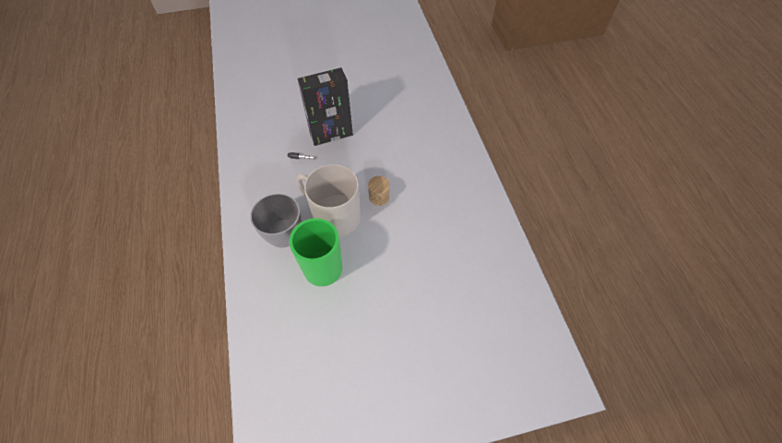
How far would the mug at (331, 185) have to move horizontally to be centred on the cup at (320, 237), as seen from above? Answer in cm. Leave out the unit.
10.1

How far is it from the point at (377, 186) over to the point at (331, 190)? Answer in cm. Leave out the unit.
8.3

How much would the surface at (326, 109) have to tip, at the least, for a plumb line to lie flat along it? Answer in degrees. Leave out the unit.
0

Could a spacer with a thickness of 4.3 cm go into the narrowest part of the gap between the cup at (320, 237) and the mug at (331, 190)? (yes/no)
no

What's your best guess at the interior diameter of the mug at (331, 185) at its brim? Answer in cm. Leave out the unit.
8.1

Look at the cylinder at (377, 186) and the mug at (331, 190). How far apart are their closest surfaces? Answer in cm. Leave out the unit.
2.3

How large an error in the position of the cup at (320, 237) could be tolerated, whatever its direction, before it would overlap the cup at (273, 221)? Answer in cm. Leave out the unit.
2.4

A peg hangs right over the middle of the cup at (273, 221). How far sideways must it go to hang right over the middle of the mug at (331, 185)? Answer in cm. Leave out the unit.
9.6

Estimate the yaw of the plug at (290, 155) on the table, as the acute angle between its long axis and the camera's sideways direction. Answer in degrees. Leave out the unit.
8

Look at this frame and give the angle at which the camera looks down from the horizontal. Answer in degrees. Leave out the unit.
59

